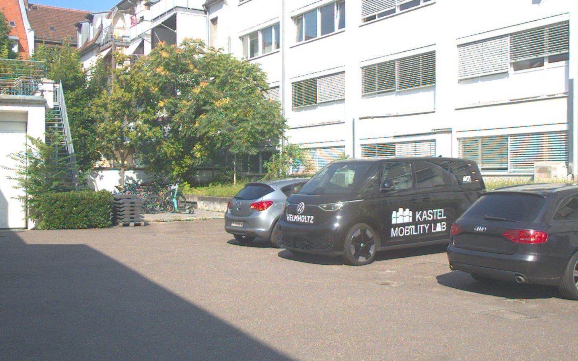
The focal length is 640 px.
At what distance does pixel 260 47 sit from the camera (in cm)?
3398

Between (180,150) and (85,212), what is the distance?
11.1 meters

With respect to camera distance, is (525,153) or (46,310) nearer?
(46,310)

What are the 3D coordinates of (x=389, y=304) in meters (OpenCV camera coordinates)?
(1.23, 1.45, 7.92)

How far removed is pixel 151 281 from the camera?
9615 mm

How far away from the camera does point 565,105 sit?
19181mm

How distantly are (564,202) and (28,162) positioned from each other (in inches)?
682

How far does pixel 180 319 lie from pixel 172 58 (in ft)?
76.2

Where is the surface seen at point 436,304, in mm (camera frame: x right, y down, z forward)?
(1798, 1448, 7921)

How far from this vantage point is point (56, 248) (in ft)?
45.3

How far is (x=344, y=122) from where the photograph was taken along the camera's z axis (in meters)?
27.9

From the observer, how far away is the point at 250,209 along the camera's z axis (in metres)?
14.2

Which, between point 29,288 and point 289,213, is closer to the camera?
point 29,288

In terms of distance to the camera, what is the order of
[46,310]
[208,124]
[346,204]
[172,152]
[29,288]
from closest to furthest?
[46,310] < [29,288] < [346,204] < [208,124] < [172,152]

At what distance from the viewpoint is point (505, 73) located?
21153 millimetres

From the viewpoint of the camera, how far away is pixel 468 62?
22.2m

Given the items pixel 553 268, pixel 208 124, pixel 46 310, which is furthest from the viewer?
pixel 208 124

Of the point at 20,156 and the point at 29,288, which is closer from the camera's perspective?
the point at 29,288

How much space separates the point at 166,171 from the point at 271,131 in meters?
5.82

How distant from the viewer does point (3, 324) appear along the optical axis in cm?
670

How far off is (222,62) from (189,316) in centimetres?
2447

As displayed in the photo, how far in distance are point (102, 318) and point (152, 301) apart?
40.4 inches

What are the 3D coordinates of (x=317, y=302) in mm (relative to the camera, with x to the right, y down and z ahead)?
(353, 1459, 8068)
